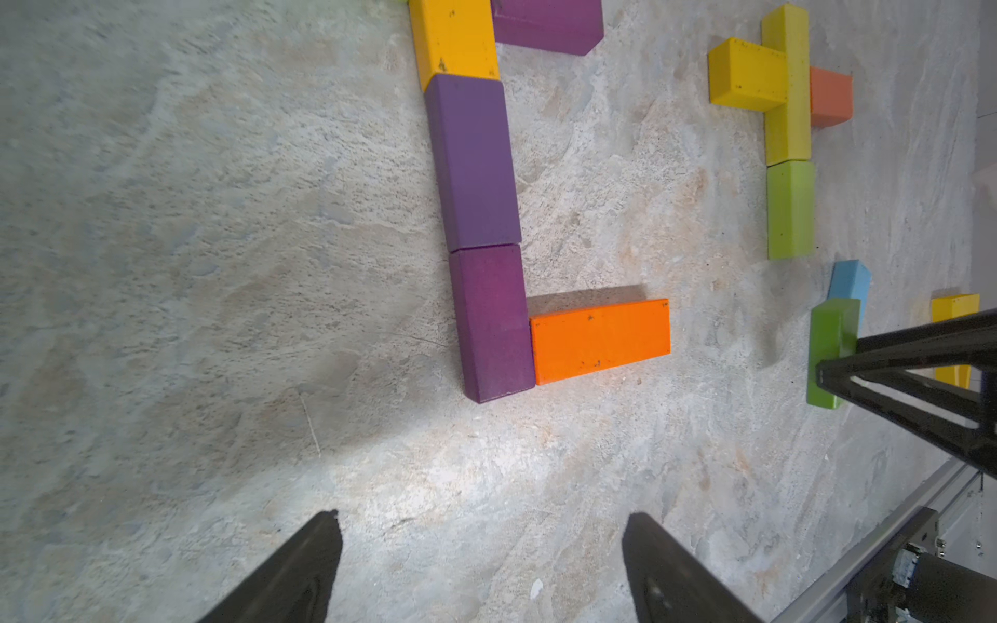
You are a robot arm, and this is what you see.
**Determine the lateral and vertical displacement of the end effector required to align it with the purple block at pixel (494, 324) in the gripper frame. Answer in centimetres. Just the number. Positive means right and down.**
0.3, -2.6

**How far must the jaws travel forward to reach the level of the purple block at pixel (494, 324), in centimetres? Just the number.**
6.3

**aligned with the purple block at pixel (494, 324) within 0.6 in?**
No.

